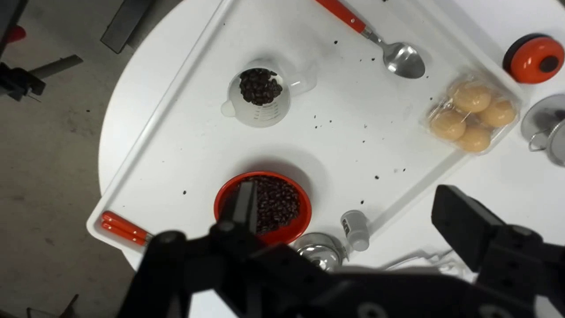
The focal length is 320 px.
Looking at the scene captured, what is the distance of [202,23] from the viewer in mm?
448

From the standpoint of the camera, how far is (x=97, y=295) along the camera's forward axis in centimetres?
182.4

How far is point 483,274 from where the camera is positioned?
0.288 feet

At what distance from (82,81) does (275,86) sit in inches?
43.82

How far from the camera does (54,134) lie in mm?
1360

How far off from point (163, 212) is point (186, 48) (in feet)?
0.979

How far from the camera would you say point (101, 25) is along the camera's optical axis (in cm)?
116.7

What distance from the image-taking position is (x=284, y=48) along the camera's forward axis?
18.43 inches

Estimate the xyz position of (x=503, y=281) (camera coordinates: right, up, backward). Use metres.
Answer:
(0.058, -0.032, -0.085)

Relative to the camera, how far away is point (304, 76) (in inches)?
19.19

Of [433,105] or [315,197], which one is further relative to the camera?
[315,197]

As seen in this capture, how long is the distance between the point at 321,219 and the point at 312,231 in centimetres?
3.2

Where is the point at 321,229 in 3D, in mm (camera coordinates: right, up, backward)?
(75, -137, -624)

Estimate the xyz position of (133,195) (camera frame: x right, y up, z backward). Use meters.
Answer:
(-0.265, -0.065, -0.575)

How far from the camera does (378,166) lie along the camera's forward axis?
567 mm

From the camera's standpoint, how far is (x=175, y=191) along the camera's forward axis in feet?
1.882

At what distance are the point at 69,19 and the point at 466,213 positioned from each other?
1.397 metres

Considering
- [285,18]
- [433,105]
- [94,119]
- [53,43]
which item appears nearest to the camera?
[285,18]

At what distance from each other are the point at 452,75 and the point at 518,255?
1.540 ft

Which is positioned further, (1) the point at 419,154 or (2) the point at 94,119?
(2) the point at 94,119

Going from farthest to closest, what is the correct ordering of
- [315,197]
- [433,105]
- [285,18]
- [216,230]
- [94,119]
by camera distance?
[94,119] > [315,197] > [433,105] > [285,18] > [216,230]

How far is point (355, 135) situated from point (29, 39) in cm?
125.3

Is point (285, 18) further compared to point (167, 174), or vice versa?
point (167, 174)
